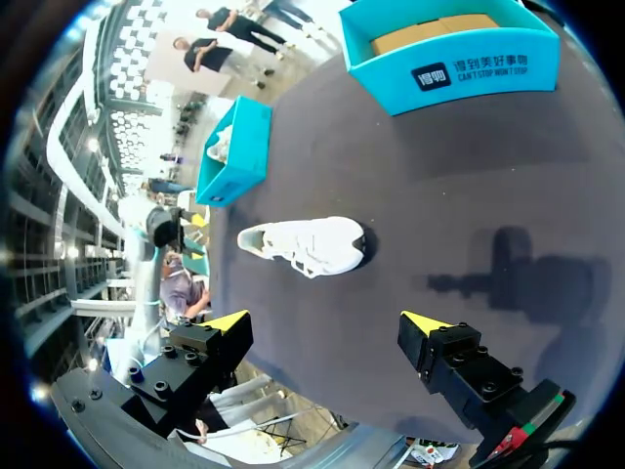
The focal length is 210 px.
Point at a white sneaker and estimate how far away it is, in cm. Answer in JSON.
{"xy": [322, 246], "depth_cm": 34.1}
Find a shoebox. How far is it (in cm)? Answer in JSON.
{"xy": [222, 181], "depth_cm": 57.2}
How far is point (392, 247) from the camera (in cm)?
32.9
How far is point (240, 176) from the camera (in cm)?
56.4
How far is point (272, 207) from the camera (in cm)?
56.0
